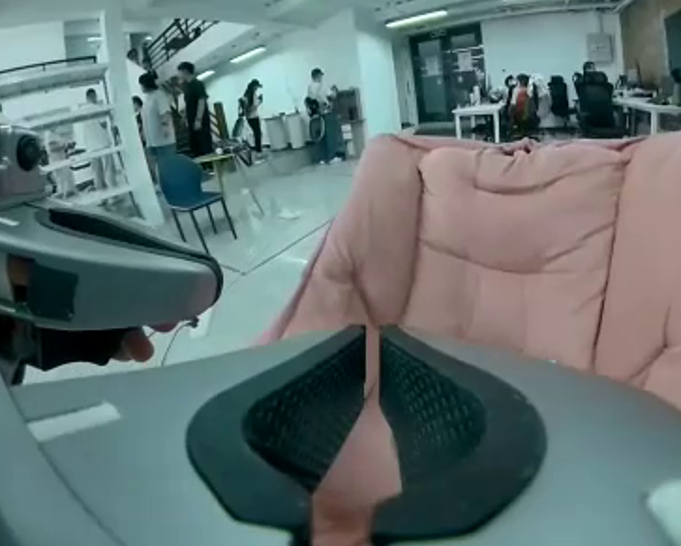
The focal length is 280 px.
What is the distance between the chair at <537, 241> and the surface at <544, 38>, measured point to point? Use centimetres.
582.2 cm
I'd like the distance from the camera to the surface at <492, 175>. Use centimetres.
42.7 cm
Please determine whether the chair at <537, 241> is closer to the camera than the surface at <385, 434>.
yep
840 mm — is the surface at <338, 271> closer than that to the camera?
yep
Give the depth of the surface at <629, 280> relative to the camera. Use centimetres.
29.7 cm
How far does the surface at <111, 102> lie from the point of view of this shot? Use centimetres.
236.5 cm
